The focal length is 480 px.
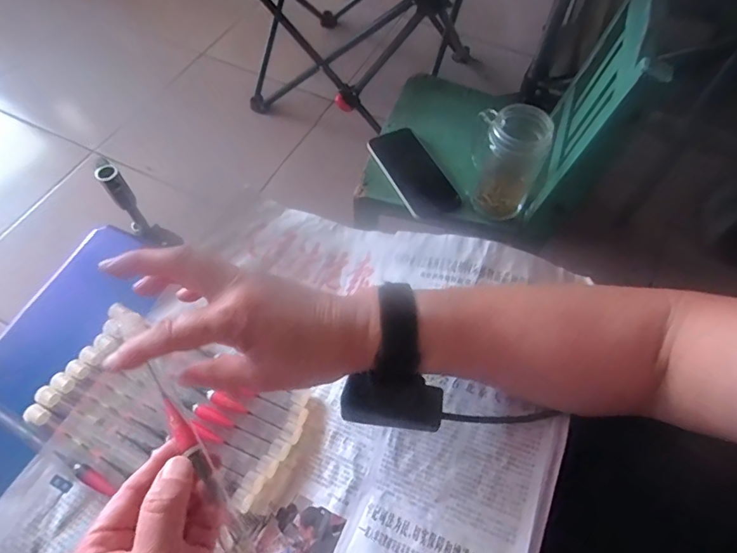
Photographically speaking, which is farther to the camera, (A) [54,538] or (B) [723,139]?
(B) [723,139]

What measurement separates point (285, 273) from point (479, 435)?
240 millimetres

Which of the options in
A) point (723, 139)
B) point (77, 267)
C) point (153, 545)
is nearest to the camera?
point (153, 545)

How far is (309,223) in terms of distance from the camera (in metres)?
0.50

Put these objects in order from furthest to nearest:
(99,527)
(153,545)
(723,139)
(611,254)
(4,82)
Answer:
(4,82) > (611,254) > (723,139) > (99,527) > (153,545)

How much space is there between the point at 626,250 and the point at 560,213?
1.843 feet

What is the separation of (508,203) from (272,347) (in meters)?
0.48

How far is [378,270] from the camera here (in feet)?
1.45

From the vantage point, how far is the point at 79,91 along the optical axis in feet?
5.96

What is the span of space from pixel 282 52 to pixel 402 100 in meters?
0.49

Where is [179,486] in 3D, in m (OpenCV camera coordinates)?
(-0.100, 0.112, 0.254)

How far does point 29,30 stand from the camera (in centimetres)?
167.4

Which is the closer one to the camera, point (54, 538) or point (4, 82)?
point (54, 538)

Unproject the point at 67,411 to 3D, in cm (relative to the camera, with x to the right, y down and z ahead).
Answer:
(-25.5, 11.4, 40.5)

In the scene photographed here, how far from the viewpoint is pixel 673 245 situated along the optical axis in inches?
40.72

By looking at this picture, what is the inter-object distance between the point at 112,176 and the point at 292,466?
1.067 ft

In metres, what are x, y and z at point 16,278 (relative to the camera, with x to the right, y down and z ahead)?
(-0.686, 0.004, 0.931)

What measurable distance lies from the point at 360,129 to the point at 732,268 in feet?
2.77

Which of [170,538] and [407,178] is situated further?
[407,178]

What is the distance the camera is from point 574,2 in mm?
763

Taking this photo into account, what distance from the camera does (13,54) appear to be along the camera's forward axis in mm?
1727

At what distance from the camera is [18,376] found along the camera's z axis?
1.403ft

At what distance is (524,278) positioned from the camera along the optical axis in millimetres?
381
